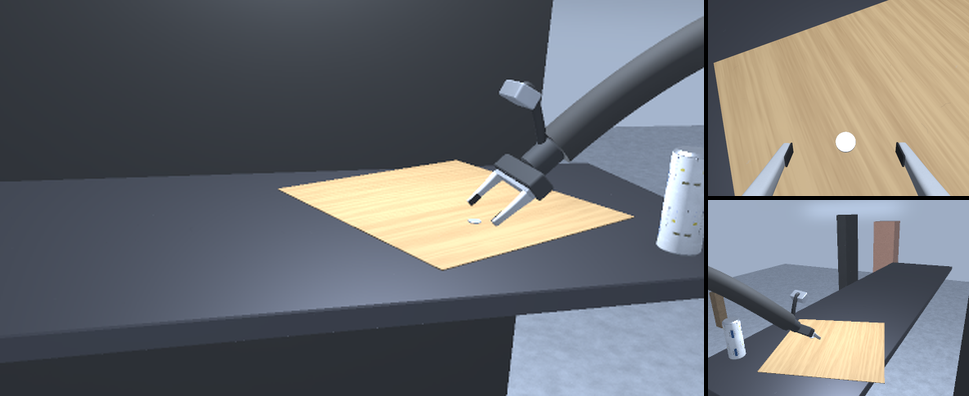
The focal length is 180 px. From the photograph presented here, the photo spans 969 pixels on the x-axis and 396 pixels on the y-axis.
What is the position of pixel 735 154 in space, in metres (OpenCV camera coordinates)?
(-0.096, 0.053, 0.166)

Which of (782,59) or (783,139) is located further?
(782,59)

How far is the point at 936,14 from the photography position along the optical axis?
0.789ft

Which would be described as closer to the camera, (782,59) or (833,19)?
(782,59)

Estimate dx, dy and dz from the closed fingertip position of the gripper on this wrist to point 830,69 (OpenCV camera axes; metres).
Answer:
(-0.014, -0.075, 0.055)

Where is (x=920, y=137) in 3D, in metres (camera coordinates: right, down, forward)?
(0.076, 0.037, 0.165)

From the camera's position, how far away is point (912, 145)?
0.16 metres

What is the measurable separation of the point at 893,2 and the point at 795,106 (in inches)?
7.97

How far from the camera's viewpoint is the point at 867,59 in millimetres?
210

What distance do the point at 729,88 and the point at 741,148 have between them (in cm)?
7.4

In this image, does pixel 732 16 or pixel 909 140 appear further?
pixel 732 16

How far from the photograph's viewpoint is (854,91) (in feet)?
0.63

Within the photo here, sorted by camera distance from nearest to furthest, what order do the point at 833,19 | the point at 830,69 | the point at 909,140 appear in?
1. the point at 909,140
2. the point at 830,69
3. the point at 833,19

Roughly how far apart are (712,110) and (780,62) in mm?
89

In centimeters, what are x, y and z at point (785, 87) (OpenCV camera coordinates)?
(-5.9, -1.2, 19.8)

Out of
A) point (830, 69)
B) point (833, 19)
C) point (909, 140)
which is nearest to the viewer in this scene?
point (909, 140)

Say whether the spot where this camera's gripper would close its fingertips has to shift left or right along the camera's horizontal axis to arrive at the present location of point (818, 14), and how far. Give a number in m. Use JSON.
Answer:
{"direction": "left", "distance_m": 0.032}

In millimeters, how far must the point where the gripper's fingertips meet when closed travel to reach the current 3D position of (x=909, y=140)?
62

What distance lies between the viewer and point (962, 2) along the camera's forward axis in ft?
0.82

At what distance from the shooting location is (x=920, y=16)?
241 mm

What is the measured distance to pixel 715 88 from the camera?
0.670 ft

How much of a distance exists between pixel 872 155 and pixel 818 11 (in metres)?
0.21

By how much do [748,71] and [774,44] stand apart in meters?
0.05

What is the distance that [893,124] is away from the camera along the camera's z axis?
172mm

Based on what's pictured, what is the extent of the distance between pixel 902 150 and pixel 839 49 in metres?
0.14

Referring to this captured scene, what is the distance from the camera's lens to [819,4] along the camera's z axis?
10.45 inches
